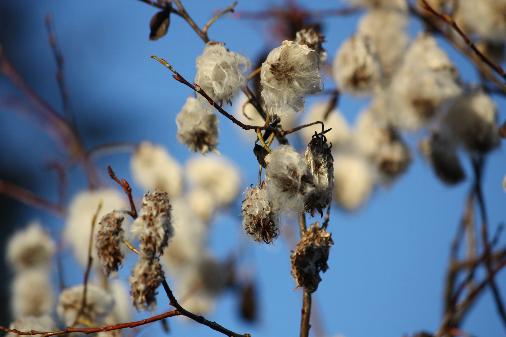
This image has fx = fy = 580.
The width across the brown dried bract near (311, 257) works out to 1.3 centimeters.
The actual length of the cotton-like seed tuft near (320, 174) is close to 2.9 centimeters.
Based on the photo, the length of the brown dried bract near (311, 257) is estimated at 2.6 centimeters.
